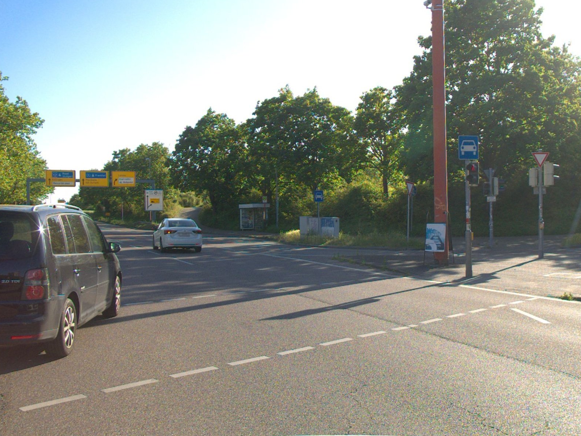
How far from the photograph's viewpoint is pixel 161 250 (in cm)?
2672

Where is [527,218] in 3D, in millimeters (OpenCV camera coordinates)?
(14202, 27, 35054)

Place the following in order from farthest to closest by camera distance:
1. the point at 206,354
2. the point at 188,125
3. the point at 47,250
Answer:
the point at 188,125, the point at 206,354, the point at 47,250

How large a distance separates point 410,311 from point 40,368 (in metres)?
5.53

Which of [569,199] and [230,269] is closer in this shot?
[230,269]

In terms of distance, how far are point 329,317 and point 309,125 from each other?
3788 cm

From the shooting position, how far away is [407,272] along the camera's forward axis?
16.4 meters

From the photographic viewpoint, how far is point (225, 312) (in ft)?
31.4

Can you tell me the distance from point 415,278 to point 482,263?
430 centimetres

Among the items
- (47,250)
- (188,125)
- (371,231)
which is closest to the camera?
(47,250)

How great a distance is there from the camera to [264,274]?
51.4 feet

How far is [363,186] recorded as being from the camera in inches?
1677

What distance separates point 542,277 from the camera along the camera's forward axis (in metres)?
14.3

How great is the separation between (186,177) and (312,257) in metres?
49.6

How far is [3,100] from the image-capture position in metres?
38.0

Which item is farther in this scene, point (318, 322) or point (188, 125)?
point (188, 125)

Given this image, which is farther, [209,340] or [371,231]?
[371,231]

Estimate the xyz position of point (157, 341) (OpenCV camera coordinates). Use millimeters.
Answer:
(-1623, 1442, 7375)

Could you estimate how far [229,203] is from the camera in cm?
6398

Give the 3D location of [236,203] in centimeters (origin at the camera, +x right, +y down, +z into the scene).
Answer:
(-591, -151, 6551)

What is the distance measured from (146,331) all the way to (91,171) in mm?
74471

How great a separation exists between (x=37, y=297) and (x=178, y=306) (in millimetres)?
4640

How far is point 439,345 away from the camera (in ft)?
22.8
